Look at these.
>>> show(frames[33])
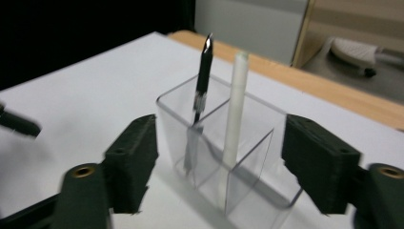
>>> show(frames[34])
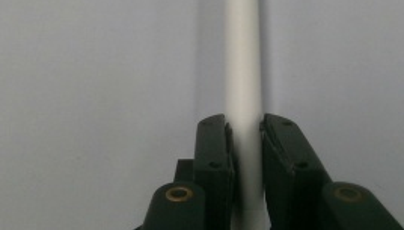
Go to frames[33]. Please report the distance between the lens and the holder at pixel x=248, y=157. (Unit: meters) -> approx. 0.160 metres
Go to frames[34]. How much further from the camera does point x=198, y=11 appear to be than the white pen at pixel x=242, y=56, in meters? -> approx. 0.037 metres
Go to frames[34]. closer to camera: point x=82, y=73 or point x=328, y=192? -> point x=328, y=192
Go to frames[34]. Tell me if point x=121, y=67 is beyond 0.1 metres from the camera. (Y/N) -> Y
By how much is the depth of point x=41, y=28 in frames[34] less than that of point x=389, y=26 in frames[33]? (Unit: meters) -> 0.869 metres
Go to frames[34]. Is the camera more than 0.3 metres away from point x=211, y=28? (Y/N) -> N
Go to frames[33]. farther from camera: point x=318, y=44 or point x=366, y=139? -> point x=318, y=44
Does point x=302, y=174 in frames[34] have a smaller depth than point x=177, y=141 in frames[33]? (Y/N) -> Y
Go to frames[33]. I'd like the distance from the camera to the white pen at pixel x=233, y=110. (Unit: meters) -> approx. 0.177 metres
